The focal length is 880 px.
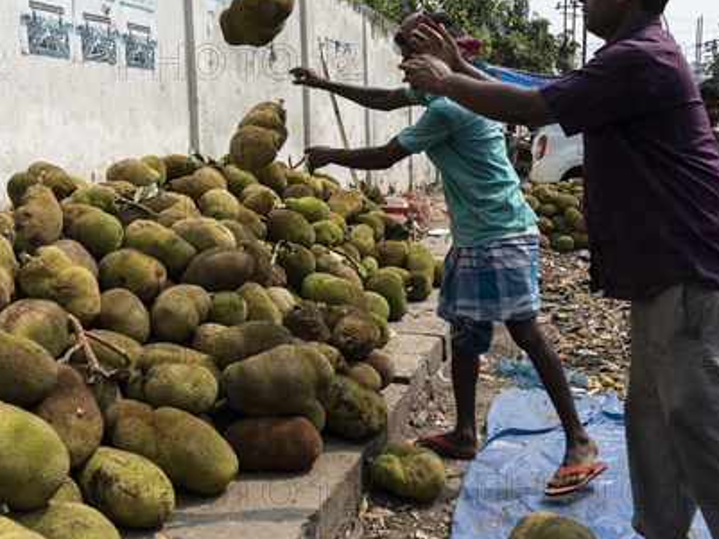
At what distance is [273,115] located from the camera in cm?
504

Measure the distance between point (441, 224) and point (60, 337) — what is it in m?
8.98

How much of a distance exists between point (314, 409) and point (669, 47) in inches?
71.5

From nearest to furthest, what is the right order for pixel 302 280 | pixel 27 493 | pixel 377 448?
pixel 27 493 → pixel 377 448 → pixel 302 280

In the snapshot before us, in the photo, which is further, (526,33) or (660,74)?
(526,33)

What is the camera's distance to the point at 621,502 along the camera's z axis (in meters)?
3.48

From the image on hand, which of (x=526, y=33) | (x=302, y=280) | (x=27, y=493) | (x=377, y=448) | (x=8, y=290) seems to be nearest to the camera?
(x=27, y=493)

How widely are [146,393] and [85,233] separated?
3.26ft

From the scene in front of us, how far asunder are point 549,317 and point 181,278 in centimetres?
387

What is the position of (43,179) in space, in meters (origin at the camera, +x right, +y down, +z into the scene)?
(-1.55, -0.44, 4.22)

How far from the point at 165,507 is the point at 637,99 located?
1.80 meters

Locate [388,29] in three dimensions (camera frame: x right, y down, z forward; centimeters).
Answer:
(47, -401, 1471)

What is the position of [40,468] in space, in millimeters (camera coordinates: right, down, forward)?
(-824, 515, 2220)

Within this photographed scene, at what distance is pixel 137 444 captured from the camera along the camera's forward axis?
109 inches

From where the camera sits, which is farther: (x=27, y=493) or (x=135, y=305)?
(x=135, y=305)

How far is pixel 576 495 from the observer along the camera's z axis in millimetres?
3537

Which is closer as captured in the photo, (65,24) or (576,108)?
(576,108)

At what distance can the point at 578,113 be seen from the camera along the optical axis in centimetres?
244

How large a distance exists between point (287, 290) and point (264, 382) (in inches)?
49.0

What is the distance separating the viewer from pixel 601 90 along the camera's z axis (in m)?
2.42

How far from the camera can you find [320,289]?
4.48 metres

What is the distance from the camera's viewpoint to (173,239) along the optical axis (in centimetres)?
387

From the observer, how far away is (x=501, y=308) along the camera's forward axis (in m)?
3.78
